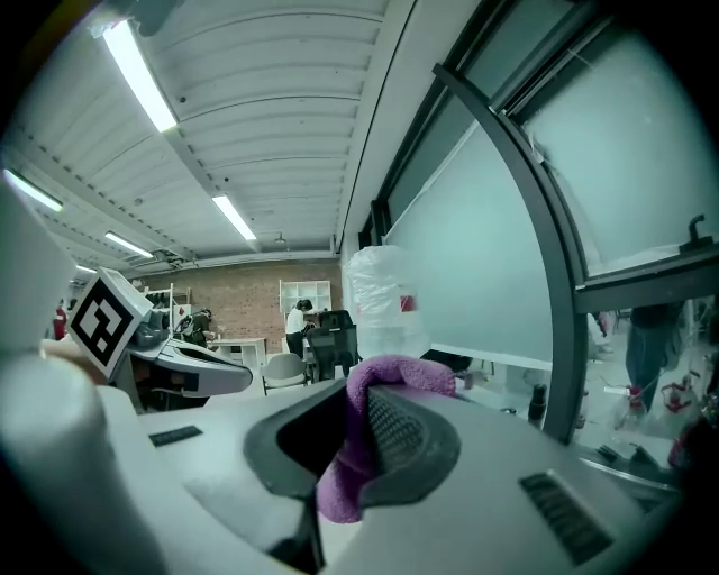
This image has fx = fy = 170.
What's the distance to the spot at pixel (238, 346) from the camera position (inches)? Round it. About 117 inches
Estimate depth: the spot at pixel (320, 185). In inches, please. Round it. About 82 inches
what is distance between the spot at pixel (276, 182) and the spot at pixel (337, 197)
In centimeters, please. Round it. About 90 centimeters
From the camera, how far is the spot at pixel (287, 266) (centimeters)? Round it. About 358 centimeters
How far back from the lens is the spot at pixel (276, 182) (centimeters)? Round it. About 185 centimeters
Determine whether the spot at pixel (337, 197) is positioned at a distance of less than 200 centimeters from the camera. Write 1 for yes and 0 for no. 0
